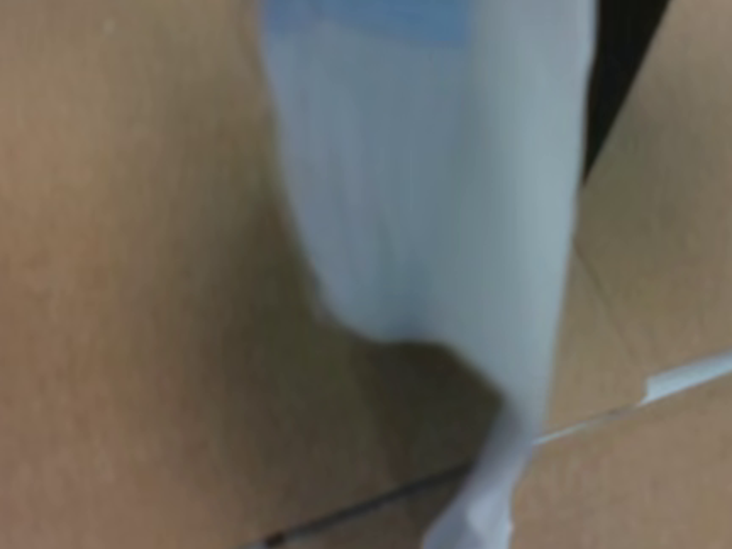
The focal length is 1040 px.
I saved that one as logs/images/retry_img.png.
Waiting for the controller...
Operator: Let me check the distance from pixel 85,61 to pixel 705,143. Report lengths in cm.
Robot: 7.5
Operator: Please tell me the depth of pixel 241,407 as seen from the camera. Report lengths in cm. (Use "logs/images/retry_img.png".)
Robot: 10.3
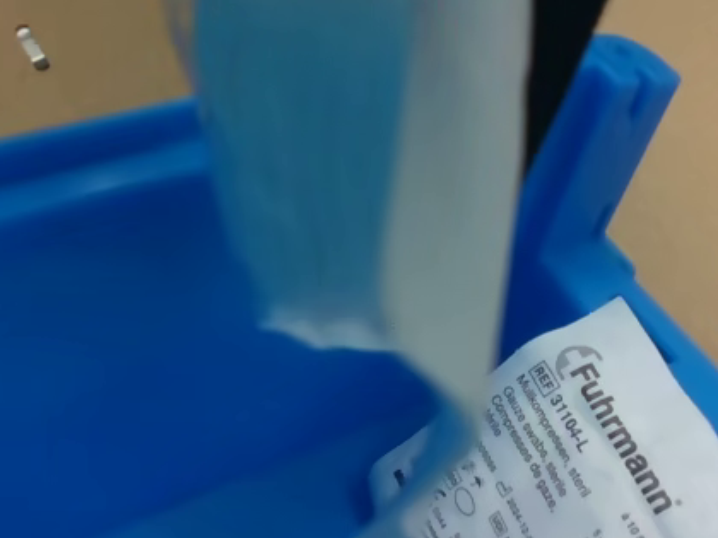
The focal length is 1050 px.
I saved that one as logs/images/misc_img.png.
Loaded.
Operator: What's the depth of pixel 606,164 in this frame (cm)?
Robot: 24.2
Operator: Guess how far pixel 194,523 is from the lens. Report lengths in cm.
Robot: 27.5
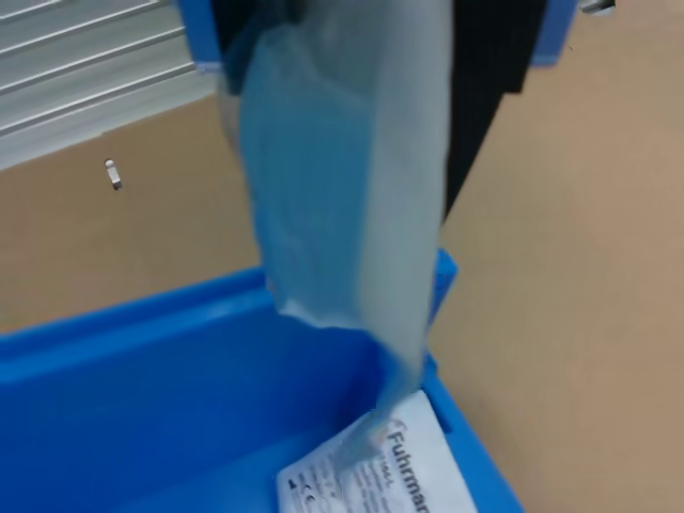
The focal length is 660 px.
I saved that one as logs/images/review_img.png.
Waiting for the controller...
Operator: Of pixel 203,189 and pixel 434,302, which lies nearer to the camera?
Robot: pixel 434,302
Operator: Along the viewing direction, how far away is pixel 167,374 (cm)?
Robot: 21.2
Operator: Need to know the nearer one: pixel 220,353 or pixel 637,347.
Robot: pixel 220,353
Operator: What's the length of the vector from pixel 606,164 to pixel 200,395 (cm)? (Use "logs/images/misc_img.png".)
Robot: 10.6
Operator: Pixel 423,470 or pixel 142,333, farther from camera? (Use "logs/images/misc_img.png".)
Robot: pixel 423,470
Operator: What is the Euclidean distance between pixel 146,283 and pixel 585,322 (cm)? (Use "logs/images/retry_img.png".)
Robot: 4.7
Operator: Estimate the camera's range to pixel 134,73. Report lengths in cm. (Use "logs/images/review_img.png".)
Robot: 46.8
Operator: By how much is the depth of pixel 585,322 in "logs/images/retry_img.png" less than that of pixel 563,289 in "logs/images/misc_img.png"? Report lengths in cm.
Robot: 14.1
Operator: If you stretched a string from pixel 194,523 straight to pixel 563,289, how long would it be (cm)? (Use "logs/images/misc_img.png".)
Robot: 11.1
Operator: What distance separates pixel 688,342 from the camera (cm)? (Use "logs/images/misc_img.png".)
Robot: 24.5
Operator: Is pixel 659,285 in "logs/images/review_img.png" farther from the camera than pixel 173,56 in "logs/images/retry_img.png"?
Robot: Yep.
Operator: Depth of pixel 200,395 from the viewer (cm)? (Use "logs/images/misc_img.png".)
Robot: 23.7
